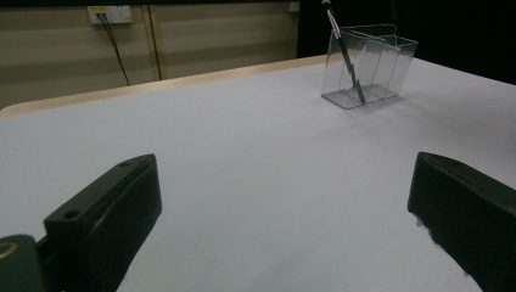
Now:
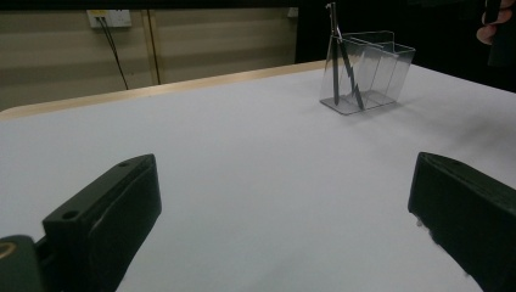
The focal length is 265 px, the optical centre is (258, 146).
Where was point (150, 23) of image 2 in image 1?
[150, 19]
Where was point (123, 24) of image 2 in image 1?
[124, 21]
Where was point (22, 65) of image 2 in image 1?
[24, 62]
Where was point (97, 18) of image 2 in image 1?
[98, 15]
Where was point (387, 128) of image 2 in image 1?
[389, 122]
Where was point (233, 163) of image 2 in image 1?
[234, 158]
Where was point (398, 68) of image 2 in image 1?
[400, 62]
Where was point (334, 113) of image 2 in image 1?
[335, 108]
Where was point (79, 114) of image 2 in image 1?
[81, 111]
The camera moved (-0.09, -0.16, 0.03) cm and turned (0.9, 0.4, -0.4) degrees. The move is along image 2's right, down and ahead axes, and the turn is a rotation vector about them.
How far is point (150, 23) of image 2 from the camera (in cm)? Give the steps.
Same point in image 1: (150, 19)
Lens distortion: small
With the camera's turn undone = (150, 19) rotated by (-0.9, -0.4, 0.4) degrees = (150, 23)
Parallax in x = 150 − 150 = 0 px, too small to triangulate
Depth ≈ 132.7 cm
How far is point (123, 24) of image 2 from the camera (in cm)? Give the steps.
Same point in image 1: (124, 21)
Lens distortion: small
With the camera's turn undone = (124, 21) rotated by (-0.9, -0.4, 0.4) degrees = (124, 25)
Parallax in x = 124 − 123 = 1 px, too small to triangulate
Depth ≈ 125.2 cm
